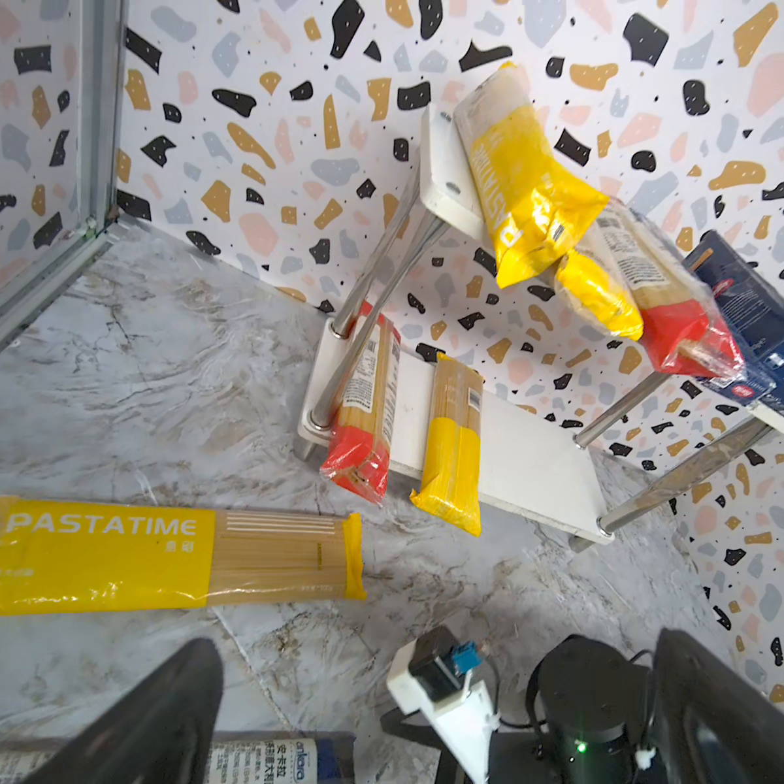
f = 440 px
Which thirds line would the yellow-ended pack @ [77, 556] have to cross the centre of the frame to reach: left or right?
right

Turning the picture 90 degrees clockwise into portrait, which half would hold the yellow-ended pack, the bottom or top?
top

